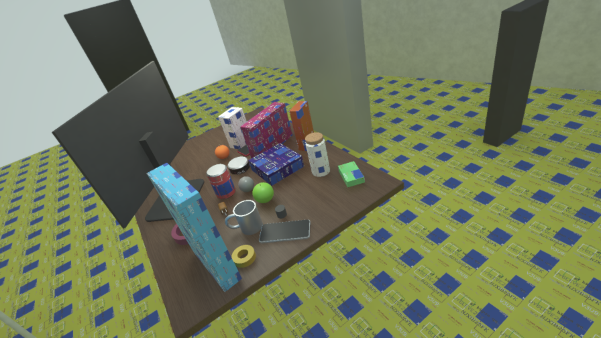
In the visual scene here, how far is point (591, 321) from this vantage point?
1.38 m

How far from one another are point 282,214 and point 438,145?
2.05 metres

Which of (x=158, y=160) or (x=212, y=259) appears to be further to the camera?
(x=158, y=160)

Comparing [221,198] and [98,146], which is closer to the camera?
[98,146]

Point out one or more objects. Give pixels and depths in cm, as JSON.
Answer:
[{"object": "cylinder", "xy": [280, 211], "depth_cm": 99.6}, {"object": "can", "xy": [221, 181], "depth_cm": 110.9}, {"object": "box", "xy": [351, 174], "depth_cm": 108.6}]

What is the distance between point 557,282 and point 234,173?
1621 millimetres

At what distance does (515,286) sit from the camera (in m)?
1.57

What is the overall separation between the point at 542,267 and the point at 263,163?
151.7cm

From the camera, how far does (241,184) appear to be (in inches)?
44.45

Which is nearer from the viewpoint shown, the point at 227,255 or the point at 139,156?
the point at 227,255

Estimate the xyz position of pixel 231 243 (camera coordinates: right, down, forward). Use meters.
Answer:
(-0.211, 0.227, 0.968)

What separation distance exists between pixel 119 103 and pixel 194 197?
50.8 centimetres

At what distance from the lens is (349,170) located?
1.10m

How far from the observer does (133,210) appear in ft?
3.19

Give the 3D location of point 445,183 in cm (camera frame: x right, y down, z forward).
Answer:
(102.1, 10.2, 225.5)

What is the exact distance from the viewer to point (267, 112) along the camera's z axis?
1.31 m

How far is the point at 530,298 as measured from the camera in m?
1.51

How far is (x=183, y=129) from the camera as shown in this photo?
131.8cm
